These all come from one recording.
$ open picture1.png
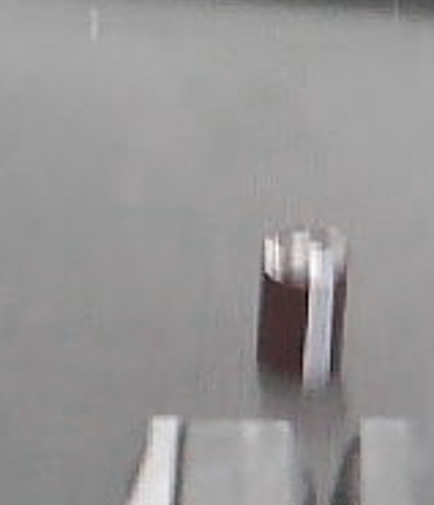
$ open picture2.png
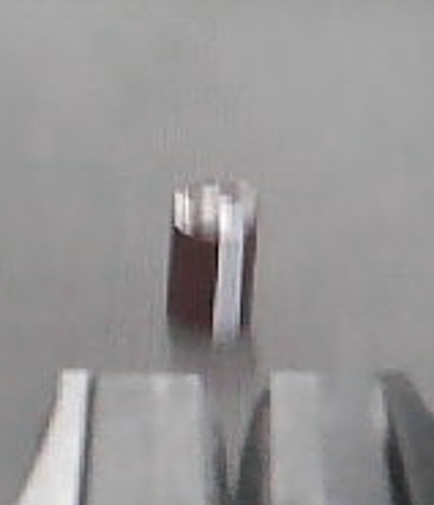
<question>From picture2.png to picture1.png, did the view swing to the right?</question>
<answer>no</answer>
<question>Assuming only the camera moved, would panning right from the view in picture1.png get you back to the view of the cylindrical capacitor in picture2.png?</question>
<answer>yes</answer>
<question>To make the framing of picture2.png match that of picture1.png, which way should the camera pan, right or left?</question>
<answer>left</answer>
